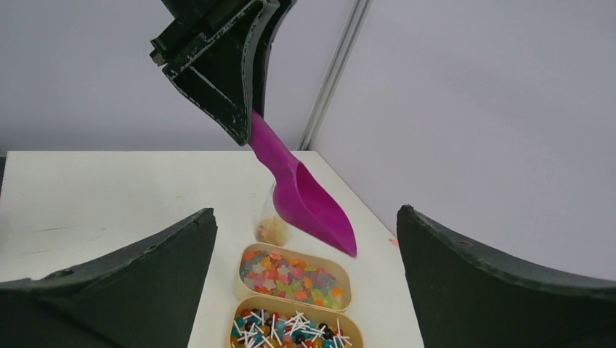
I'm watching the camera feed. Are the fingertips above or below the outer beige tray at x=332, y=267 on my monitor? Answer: above
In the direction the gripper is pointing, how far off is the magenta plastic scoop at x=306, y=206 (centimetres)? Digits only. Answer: 8.4
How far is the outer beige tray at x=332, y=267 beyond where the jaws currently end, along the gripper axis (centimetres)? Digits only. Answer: 14.8
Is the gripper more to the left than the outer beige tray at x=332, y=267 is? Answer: yes
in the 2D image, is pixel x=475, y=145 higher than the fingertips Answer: yes
